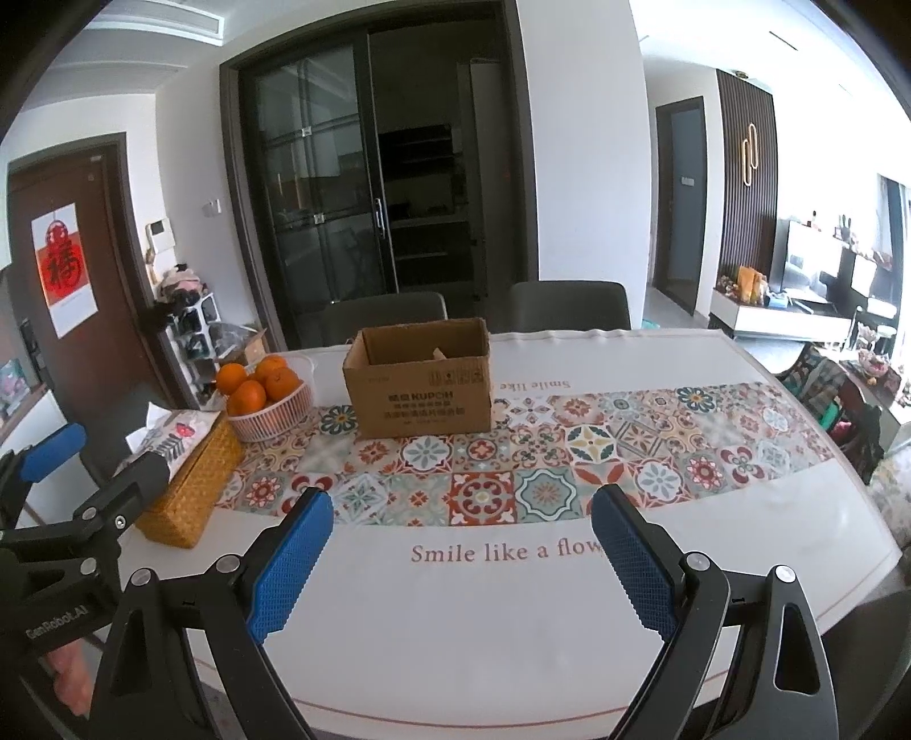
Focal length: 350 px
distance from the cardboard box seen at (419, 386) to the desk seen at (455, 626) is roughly 35.1 centimetres
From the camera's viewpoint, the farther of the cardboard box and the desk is the cardboard box.
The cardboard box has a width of 22.9 centimetres.
